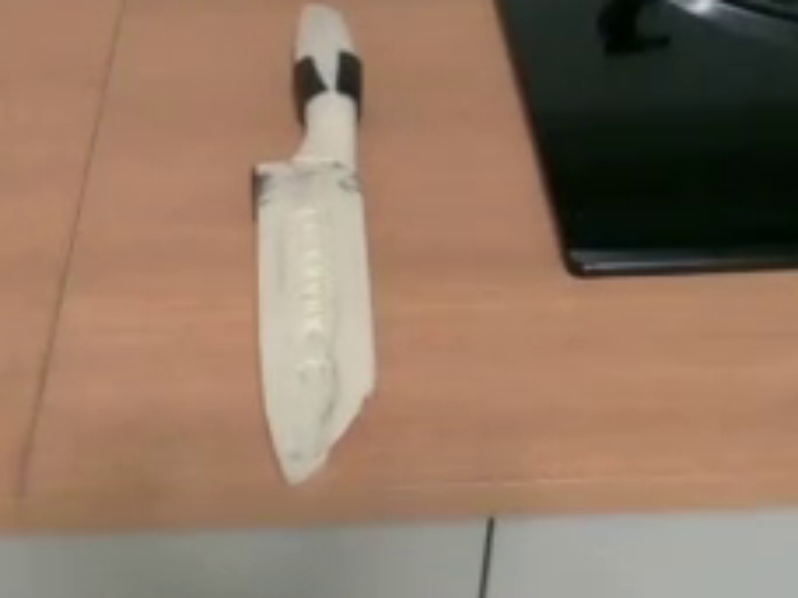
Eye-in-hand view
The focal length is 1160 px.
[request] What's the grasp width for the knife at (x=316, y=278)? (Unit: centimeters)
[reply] I'd put it at 4.0 centimeters.
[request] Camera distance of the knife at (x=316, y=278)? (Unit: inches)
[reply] Roughly 16.1 inches from the viewpoint.
